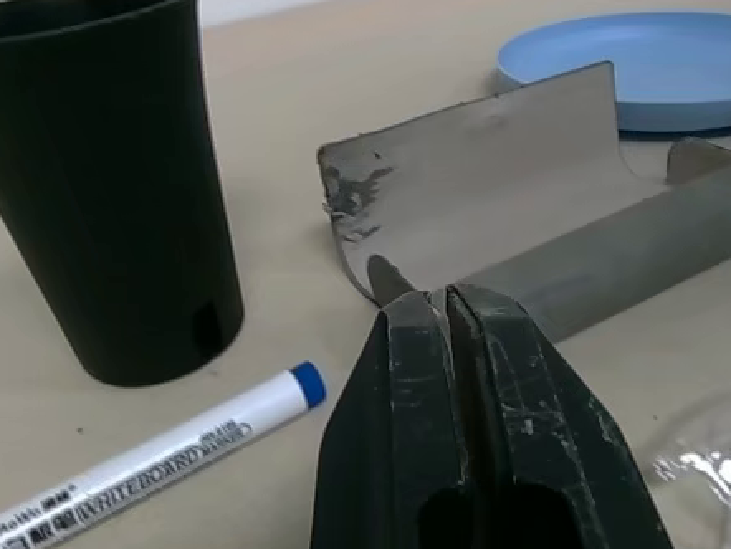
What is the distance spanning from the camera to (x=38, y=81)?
158 millimetres

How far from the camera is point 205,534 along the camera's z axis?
168 mm

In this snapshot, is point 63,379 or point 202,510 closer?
point 202,510

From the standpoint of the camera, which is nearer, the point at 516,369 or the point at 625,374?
the point at 516,369

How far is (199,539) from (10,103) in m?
0.12

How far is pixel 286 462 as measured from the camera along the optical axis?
0.18 m

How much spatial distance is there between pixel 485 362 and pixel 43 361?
0.20m

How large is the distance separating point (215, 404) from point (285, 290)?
0.06 m

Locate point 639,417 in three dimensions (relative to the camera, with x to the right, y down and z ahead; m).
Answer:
(0.076, 0.040, 0.181)

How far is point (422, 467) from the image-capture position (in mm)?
63

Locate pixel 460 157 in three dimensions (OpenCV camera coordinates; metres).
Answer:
(0.041, -0.050, 0.280)

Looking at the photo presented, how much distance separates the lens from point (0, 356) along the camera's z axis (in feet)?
0.77

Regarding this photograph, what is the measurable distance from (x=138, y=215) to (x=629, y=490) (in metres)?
0.16

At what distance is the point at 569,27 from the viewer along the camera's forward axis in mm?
468

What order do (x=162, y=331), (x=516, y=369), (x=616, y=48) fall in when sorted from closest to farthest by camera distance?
(x=516, y=369) → (x=162, y=331) → (x=616, y=48)

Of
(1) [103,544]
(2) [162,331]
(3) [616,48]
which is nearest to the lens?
(1) [103,544]

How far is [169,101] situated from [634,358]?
0.16 metres

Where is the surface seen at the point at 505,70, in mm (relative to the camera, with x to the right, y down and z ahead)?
(88, -128, 402)

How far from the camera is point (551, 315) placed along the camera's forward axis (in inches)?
7.98

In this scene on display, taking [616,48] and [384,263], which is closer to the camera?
[384,263]

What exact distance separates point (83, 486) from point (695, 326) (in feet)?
0.61

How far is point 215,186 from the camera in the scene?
0.21m

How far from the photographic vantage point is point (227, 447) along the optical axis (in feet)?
0.61
